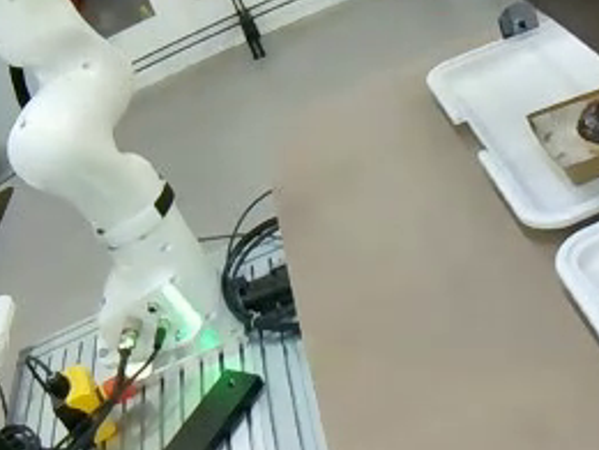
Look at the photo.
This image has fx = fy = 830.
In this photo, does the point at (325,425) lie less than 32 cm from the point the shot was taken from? Nope.
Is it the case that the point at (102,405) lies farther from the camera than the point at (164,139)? Nope.
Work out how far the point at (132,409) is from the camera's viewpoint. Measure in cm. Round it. 109 cm.
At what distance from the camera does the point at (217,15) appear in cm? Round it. 447 cm.
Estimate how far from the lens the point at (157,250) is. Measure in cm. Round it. 109 cm.
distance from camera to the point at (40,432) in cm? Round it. 114 cm.
